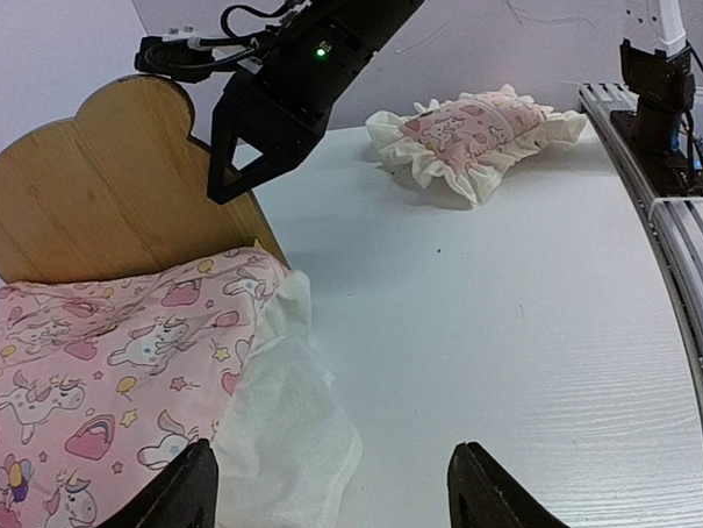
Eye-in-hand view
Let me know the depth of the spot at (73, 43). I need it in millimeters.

Approximately 457 millimeters

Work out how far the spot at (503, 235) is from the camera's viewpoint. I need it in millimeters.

Approximately 391 millimeters

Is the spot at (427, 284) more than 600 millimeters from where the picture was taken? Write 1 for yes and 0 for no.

0

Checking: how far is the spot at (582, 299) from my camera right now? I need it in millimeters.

Approximately 311 millimeters

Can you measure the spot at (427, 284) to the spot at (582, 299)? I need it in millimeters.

Approximately 148 millimeters

